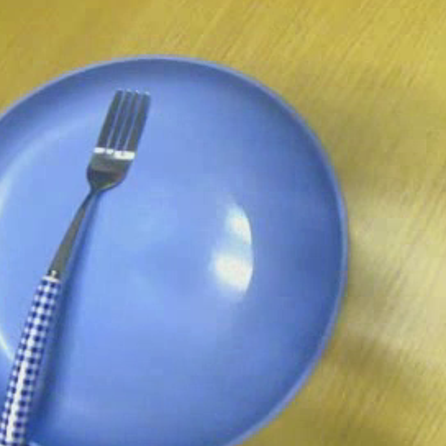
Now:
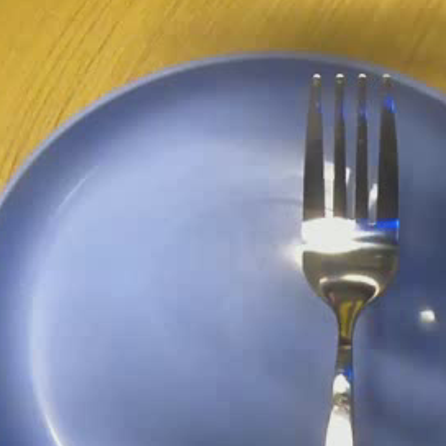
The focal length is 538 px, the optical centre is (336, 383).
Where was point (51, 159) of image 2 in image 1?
[0, 133]
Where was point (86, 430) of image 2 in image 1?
[4, 322]
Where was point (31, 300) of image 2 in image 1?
out of view
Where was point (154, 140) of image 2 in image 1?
[63, 122]
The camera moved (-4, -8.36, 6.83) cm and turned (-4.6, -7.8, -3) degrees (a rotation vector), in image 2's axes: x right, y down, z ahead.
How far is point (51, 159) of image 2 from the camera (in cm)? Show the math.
Match in image 1: (0, 133)
Lens distortion: too large to triangulate
Estimated depth ≈ 13.2 cm
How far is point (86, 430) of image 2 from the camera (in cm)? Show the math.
Match in image 1: (4, 322)
Lens distortion: too large to triangulate
Estimated depth ≈ 18.4 cm
